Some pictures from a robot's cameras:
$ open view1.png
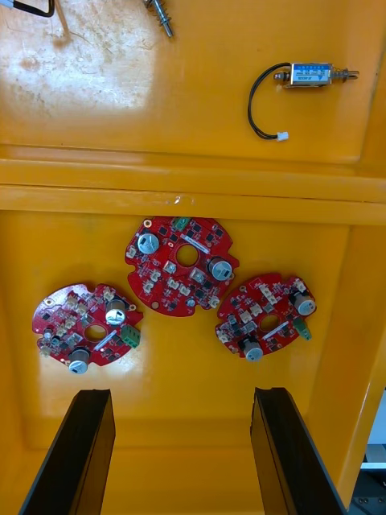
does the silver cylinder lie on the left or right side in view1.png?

left

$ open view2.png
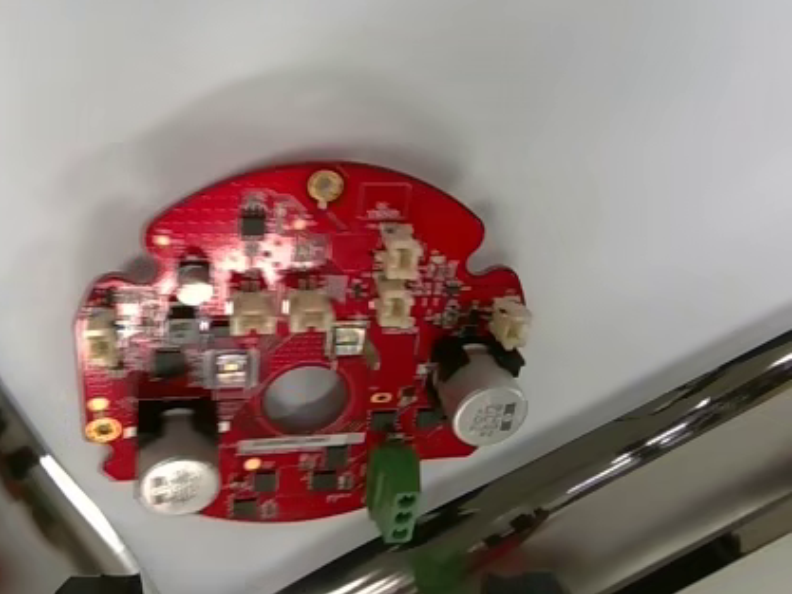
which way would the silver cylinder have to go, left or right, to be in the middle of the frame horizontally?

right

